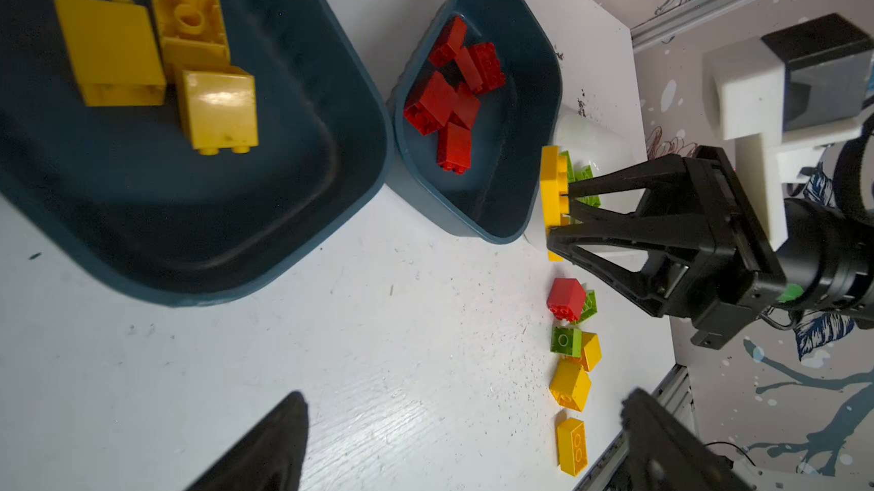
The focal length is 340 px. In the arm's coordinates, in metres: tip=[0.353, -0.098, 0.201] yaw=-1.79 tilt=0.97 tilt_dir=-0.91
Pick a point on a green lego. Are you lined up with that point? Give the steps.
Green lego: pixel (567, 337)
Where the gripper would land if it went straight down: (268, 341)
Gap right in the picture ≈ 0.335 m
Gap up in the picture ≈ -0.023 m
Picture right, in the arm's axes = (cos(yaw), sin(yaw)) = (cos(-1.79), sin(-1.79)) = (-0.217, -0.976)
Picture up, in the arm's axes = (-sin(yaw), cos(yaw)) = (0.976, -0.217)
Move = gap right × picture right + gap up × picture up = 0.335 × (-0.217, -0.976) + (-0.023) × (0.976, -0.217) = (-0.095, -0.322) m
Target = tip + move = (0.353, -0.098) + (-0.095, -0.322) = (0.258, -0.420) m
Length of the move = √((-0.095)² + (-0.322)²) = 0.336 m
Lined up (within 0.02 m)? 0.336 ≥ 0.02, so no
